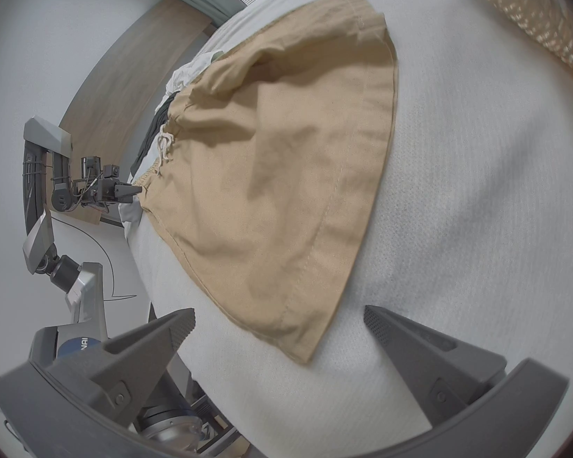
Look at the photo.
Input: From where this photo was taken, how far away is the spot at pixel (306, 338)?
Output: 87 millimetres
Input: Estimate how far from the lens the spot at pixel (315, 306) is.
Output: 88 millimetres
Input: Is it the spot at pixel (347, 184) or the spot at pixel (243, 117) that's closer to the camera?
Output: the spot at pixel (347, 184)
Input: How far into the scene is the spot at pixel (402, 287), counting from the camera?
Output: 68 millimetres
